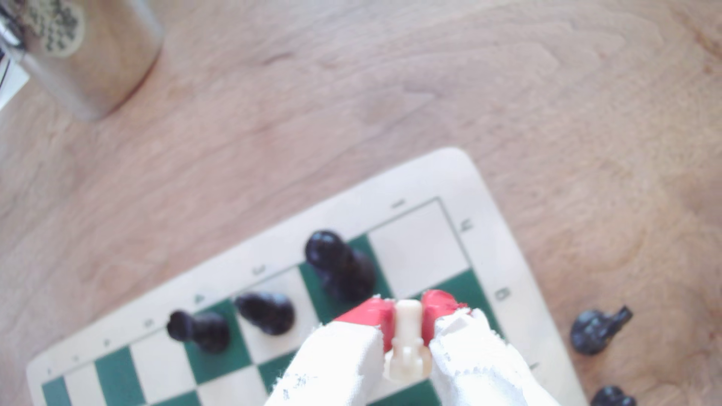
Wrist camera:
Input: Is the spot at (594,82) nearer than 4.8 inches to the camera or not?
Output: no
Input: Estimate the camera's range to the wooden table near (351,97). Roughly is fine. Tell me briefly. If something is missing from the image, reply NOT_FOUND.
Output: Along the camera's viewing axis, the wooden table near (351,97) is 10 inches out.
